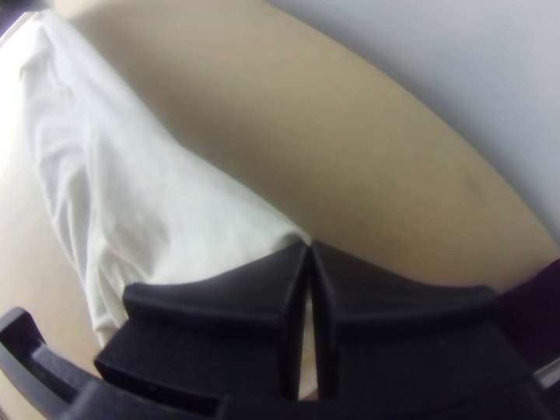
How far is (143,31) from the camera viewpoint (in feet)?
0.784

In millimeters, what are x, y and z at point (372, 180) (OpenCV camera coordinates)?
(73, -23, 204)

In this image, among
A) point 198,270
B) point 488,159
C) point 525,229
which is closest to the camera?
point 198,270

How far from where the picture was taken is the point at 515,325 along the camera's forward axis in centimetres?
14.6

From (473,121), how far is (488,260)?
0.210 meters

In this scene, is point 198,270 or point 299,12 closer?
point 198,270

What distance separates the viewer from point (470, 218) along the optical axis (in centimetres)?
19.9

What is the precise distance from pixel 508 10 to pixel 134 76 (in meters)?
0.401

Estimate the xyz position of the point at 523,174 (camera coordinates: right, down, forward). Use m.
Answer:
(0.358, -0.041, 0.272)

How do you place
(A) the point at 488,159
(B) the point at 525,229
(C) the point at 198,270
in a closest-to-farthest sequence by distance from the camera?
(C) the point at 198,270, (B) the point at 525,229, (A) the point at 488,159

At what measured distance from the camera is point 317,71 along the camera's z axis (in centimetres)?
22.8

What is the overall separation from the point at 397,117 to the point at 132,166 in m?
0.234

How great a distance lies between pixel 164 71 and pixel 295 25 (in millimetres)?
152

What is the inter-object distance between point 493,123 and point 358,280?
0.357m

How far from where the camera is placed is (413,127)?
218 mm

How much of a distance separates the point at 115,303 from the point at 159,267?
1.94 inches

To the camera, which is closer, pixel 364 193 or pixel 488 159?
pixel 364 193

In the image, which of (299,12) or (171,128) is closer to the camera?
(171,128)

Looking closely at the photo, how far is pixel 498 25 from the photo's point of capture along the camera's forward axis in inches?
6.21

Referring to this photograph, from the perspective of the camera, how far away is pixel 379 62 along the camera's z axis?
0.326 metres

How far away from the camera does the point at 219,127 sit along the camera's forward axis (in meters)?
0.210

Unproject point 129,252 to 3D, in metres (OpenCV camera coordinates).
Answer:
(-0.112, 0.034, 0.175)

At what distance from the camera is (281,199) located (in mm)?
198
